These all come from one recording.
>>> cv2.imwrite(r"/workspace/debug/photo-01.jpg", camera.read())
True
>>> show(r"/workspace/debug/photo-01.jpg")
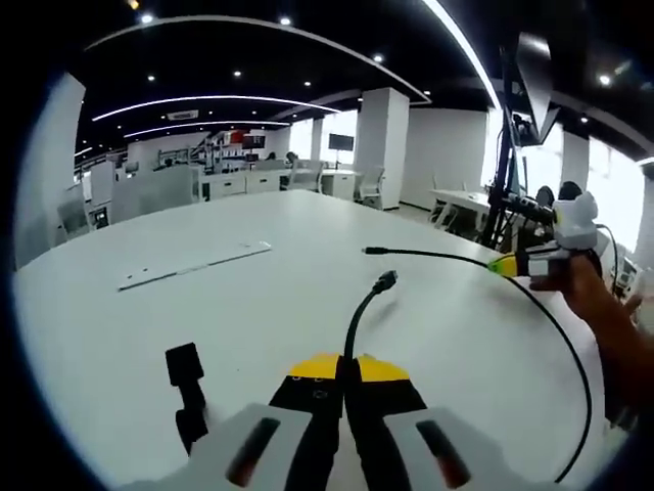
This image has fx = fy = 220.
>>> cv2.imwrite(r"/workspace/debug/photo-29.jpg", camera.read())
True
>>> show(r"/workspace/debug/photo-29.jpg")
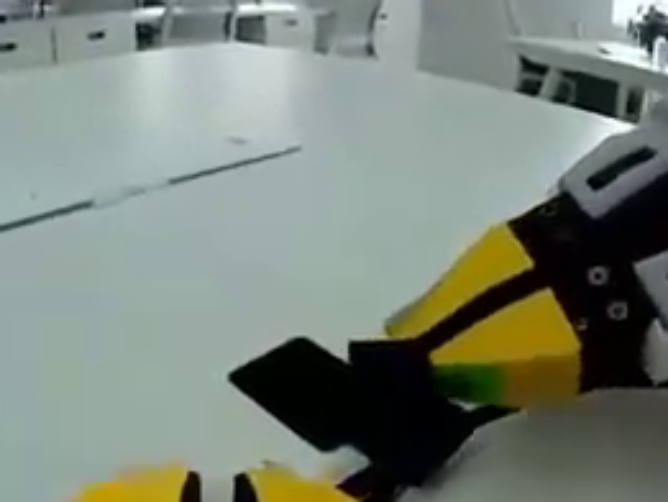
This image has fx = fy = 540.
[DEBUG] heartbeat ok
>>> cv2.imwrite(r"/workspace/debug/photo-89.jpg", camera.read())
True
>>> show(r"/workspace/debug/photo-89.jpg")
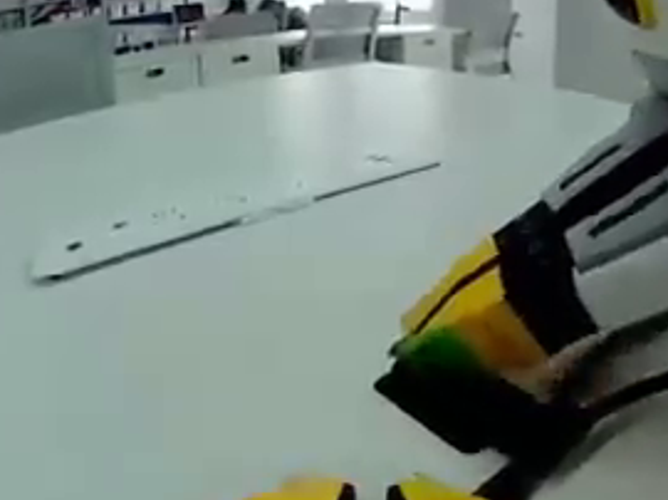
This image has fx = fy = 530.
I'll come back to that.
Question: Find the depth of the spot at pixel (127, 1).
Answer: 557.6 centimeters.

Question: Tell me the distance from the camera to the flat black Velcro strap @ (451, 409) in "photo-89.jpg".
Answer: 16.0 centimeters.

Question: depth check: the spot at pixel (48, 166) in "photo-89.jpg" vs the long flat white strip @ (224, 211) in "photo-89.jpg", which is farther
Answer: The spot at pixel (48, 166) in "photo-89.jpg".

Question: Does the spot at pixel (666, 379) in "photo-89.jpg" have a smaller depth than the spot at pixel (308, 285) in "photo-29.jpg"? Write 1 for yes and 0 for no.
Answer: 1

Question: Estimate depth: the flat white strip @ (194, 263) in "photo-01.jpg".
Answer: 30.0 centimeters.

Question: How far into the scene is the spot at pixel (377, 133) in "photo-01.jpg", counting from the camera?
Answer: 384.6 centimeters.

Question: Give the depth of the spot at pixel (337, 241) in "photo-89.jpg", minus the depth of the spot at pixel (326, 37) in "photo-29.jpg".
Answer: -291.8 centimeters.

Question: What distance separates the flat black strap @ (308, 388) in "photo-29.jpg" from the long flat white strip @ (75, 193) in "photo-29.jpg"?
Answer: 20.4 centimeters.

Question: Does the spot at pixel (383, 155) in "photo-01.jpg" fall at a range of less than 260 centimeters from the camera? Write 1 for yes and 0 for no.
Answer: 0

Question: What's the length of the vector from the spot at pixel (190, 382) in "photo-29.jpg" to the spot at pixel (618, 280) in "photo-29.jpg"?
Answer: 13.3 centimeters.

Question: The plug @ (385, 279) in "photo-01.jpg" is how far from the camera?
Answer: 22.7 centimeters.

